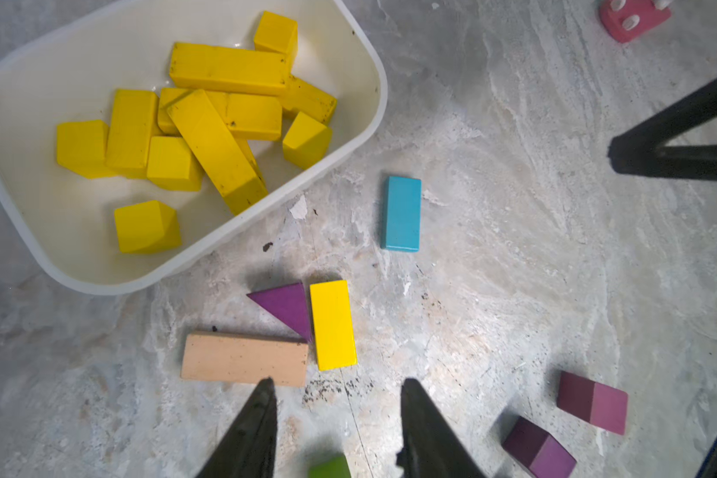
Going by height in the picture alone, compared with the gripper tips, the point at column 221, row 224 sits higher.
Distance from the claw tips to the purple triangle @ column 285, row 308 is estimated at 0.12 m.
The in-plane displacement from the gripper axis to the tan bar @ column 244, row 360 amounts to 0.07 m left and 0.09 m down.
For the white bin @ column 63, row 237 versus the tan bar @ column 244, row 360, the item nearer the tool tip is the tan bar.
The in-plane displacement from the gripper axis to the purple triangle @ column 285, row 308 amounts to 0.04 m left and 0.06 m down.
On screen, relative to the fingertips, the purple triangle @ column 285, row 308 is higher.
